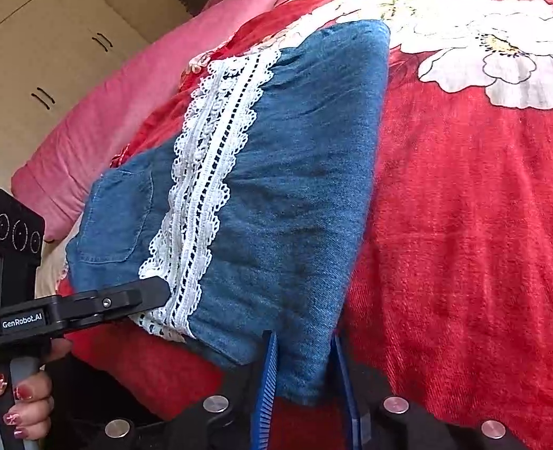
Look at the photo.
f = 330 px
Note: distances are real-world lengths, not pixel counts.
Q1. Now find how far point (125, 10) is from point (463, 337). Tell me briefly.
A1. Around 342.1 cm, point to point.

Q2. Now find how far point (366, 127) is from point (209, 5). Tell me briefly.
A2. Around 160.2 cm, point to point.

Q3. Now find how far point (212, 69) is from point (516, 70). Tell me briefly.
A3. Around 21.5 cm, point to point.

